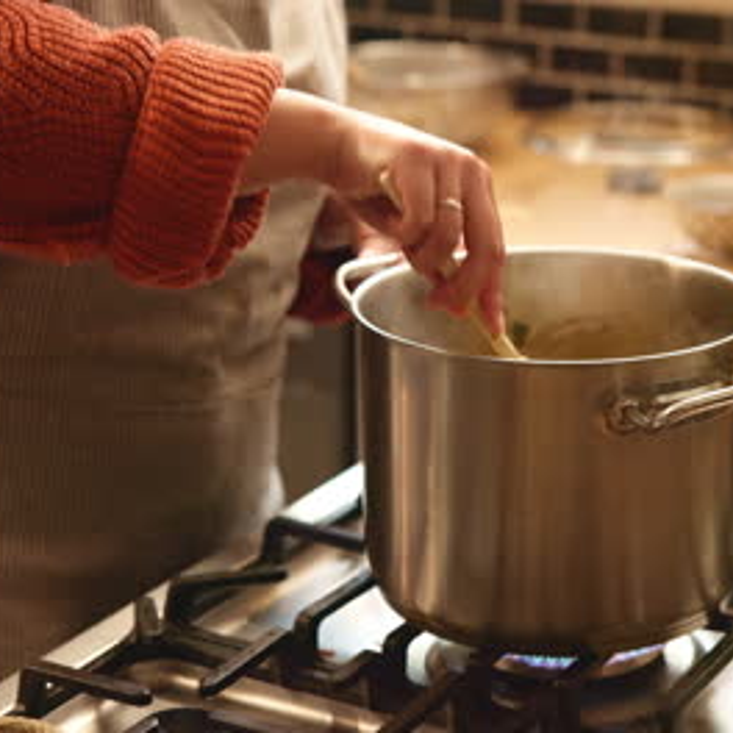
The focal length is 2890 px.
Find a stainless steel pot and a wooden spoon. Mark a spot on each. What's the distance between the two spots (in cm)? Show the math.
Stainless steel pot: pixel (562, 451), depth ≈ 171.7 cm
Wooden spoon: pixel (448, 273), depth ≈ 182.1 cm
Offset in the image plane ≈ 12.9 cm
Depth offset = 182.1 - 171.7 = 10.4 cm
Distance = √(offset in the image plane² + depth offset²) = √(12.9² + 10.4²) = 16.6 cm
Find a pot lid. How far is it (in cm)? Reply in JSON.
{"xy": [637, 134], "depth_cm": 315.6}
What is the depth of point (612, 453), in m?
1.72
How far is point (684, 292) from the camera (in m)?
1.91
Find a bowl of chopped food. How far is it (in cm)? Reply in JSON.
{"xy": [726, 209], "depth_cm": 264.8}
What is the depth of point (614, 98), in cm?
328.1
